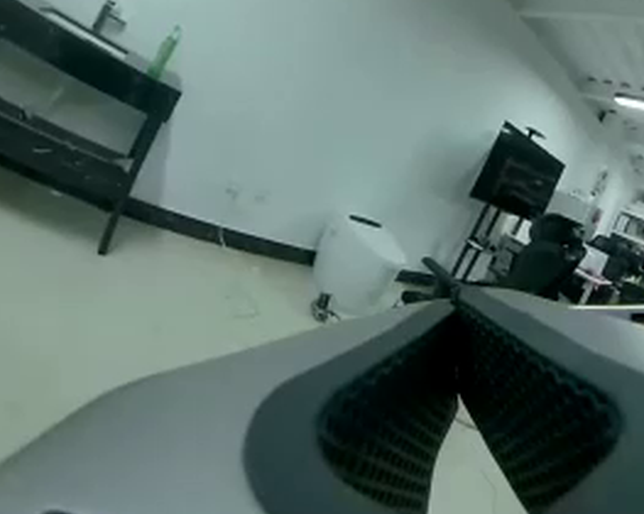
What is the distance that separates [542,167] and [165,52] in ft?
10.174

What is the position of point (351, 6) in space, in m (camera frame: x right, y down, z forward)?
(0.095, -1.529, 1.970)

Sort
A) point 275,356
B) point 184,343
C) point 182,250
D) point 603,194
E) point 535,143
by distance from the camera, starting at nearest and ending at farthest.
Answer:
1. point 275,356
2. point 184,343
3. point 182,250
4. point 535,143
5. point 603,194

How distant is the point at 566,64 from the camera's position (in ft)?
9.675

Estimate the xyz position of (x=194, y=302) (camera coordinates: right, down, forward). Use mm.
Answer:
(-601, 228, 1910)

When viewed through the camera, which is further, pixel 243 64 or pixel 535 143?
pixel 535 143

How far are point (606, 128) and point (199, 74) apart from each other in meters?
4.720

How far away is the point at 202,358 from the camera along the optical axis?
1605mm

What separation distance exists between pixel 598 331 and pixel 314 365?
6.5cm

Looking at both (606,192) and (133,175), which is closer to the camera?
(133,175)

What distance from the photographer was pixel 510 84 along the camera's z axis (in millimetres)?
2779

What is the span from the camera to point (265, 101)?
84.31 inches

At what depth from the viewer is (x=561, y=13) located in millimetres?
2033

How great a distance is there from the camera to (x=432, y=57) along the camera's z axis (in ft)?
7.744

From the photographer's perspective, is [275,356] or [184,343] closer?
[275,356]

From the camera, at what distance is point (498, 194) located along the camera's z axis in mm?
2871

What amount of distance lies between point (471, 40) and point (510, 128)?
812 millimetres

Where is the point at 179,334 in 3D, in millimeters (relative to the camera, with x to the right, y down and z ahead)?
(-587, 333, 1673)

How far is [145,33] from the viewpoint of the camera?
1.729 metres

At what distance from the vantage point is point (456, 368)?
0.369 ft

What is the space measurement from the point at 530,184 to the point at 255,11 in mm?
2695

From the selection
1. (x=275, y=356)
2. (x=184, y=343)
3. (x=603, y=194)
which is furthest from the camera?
(x=603, y=194)

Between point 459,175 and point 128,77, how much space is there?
2.595m
